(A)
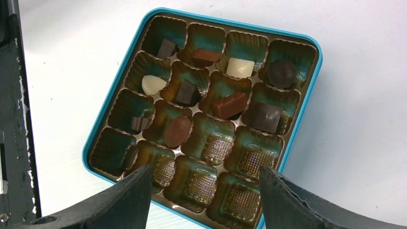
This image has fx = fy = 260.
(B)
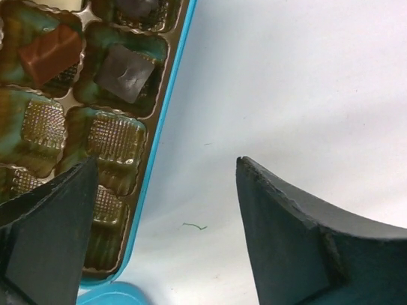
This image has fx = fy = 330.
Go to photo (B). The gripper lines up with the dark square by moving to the left.
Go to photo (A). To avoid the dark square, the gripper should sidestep left.
